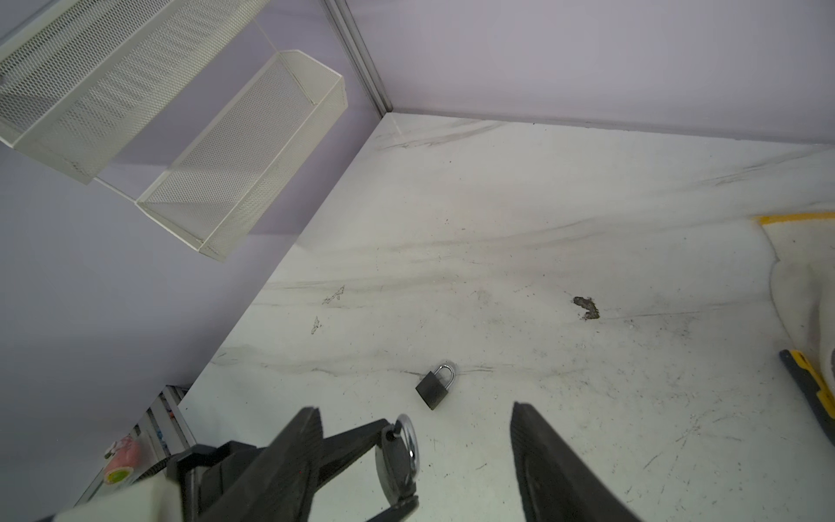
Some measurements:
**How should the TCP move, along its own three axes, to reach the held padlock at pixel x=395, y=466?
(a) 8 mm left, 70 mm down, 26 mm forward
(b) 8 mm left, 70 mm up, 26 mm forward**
(a) 8 mm left, 70 mm down, 26 mm forward

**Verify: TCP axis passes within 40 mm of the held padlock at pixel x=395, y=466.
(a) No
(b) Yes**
(a) No

